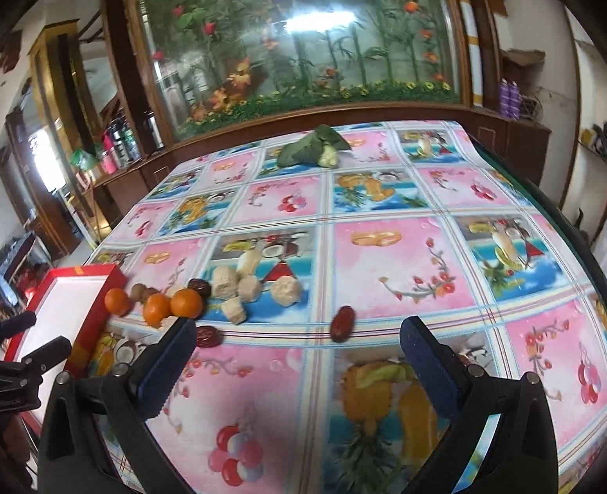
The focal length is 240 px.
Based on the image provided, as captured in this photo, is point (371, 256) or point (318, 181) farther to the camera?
point (318, 181)

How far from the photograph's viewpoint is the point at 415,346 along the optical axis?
0.086 meters

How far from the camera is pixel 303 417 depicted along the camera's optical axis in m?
0.125

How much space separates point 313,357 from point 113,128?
6.604ft

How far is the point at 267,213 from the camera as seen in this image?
12.58 inches

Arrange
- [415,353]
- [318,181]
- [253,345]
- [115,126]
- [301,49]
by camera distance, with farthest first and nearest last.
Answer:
[115,126], [301,49], [318,181], [253,345], [415,353]

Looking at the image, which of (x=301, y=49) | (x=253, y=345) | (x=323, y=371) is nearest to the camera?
(x=323, y=371)

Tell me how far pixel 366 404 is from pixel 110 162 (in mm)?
1983

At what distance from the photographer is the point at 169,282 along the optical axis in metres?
0.249

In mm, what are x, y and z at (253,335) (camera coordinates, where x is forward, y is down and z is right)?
(181, 71, -40)

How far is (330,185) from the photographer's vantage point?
0.349m

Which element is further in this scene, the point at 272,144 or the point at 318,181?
the point at 272,144

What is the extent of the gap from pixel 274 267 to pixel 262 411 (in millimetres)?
138

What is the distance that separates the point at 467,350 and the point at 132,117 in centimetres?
180.6

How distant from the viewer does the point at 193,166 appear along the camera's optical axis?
1.842 ft

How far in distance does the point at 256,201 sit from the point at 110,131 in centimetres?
181.7

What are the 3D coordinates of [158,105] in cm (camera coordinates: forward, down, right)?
(108.2, -86.8, -87.2)

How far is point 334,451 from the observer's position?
10.4 cm

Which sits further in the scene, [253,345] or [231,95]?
[231,95]

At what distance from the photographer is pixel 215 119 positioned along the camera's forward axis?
3.867 feet

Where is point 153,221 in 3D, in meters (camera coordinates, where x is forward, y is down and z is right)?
(0.389, -0.049, -0.282)

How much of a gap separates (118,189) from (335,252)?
5.637 feet

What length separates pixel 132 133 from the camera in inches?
46.14
